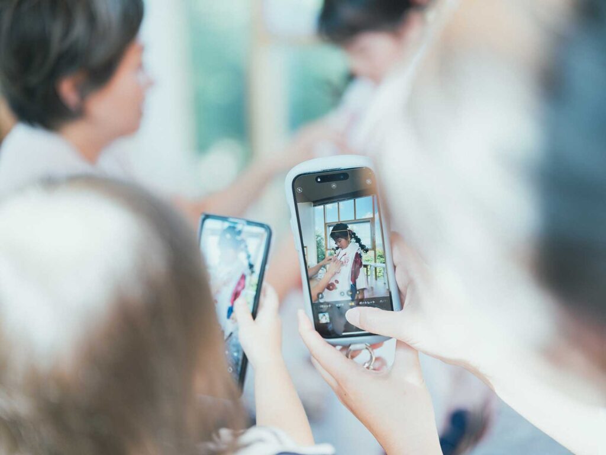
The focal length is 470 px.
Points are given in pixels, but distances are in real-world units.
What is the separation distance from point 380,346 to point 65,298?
30 centimetres

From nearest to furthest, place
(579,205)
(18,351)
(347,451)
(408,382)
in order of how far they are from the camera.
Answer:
1. (18,351)
2. (579,205)
3. (408,382)
4. (347,451)

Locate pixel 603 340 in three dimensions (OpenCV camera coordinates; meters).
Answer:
(0.25, 0.09, 0.39)

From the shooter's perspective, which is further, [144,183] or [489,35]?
[144,183]

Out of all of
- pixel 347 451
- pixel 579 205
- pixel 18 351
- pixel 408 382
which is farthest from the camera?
pixel 347 451

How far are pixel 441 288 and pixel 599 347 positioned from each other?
132 millimetres

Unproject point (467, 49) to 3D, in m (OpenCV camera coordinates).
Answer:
(0.14, -0.15, 0.39)

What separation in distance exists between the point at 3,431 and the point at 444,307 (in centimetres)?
35

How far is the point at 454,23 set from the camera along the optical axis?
42 cm

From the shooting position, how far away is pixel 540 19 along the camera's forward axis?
359 millimetres

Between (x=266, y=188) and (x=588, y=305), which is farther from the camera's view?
(x=266, y=188)

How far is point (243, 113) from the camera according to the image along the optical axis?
57cm

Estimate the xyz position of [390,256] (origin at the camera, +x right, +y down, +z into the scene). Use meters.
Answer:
(0.08, 0.03, 0.46)

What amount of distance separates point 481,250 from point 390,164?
12cm

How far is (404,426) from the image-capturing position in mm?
432

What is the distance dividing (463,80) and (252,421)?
0.39 metres

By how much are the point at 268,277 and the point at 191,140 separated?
0.64 feet

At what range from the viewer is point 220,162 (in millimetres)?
575

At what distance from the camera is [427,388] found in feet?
1.58

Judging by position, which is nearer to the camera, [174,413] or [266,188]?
[174,413]

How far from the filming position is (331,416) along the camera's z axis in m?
0.54

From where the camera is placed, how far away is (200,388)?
0.36 metres

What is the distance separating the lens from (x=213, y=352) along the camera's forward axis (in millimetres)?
367
